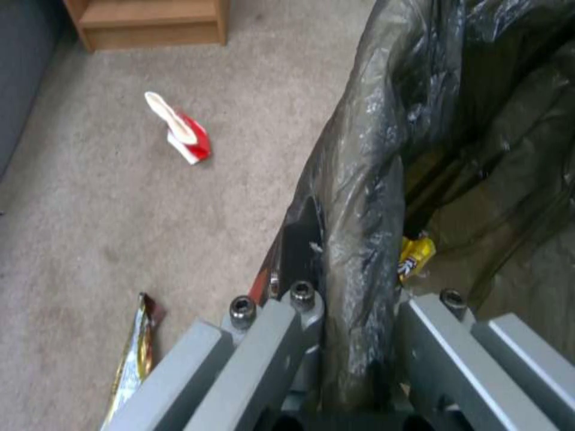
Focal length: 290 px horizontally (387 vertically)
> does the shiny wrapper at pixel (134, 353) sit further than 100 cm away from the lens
No.
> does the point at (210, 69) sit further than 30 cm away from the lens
Yes.
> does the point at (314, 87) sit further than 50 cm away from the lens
Yes.
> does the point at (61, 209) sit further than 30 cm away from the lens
Yes.
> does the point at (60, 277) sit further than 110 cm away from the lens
No.
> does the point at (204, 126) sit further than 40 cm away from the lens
Yes.
